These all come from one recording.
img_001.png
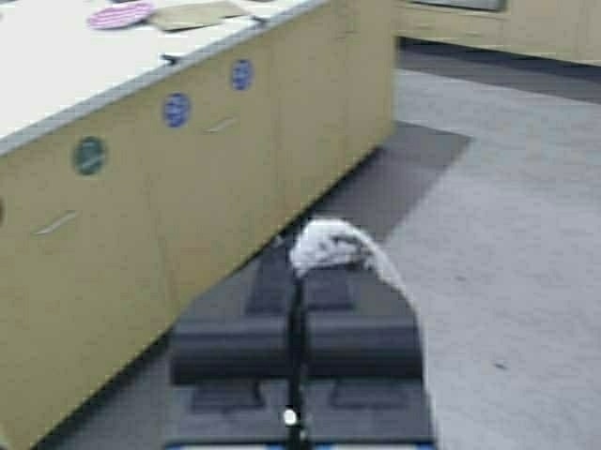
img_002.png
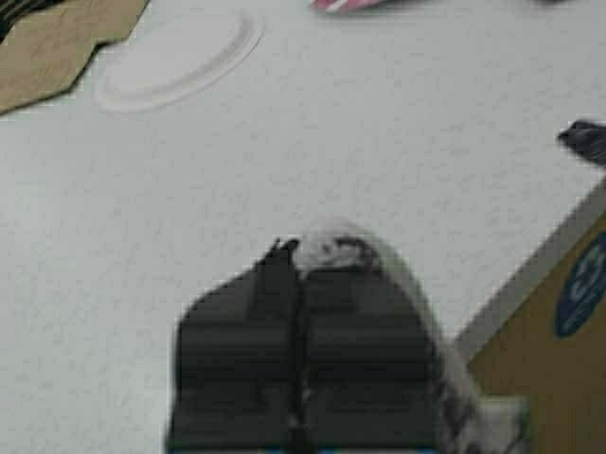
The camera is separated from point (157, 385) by 36 cm.
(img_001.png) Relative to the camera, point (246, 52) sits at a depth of 172 cm.
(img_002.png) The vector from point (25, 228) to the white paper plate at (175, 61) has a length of 26 cm.
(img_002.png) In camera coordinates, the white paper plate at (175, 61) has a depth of 69 cm.
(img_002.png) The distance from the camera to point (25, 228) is 54 cm.
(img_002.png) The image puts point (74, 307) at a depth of 44 cm.
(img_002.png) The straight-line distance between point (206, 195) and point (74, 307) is 13 cm.
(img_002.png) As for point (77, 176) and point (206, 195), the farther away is point (77, 176).
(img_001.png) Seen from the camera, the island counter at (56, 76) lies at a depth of 138 cm.
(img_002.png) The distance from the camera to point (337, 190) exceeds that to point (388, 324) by 34 cm.
